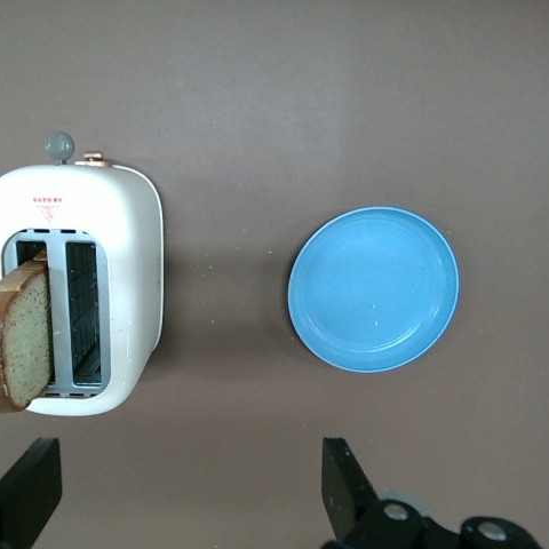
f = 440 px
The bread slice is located 21.3 centimeters from the end effector's fingertips.
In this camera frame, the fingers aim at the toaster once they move up.
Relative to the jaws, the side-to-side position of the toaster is 9.4 centimeters left.
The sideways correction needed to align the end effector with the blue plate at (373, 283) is 19.1 centimeters right.
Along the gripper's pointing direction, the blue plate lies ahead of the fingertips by 36.8 centimeters.
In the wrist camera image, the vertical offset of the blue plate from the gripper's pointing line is 2.6 centimeters up.
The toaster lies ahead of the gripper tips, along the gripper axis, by 20.3 centimeters.
